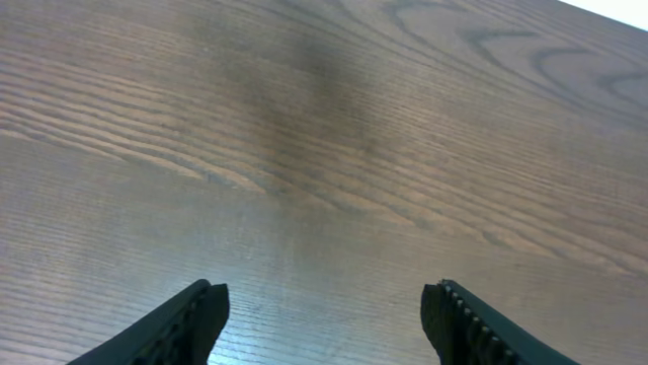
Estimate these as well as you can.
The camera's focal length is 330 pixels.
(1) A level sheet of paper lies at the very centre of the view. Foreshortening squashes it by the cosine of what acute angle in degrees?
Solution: 15
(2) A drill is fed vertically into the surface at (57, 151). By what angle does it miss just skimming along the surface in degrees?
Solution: 90
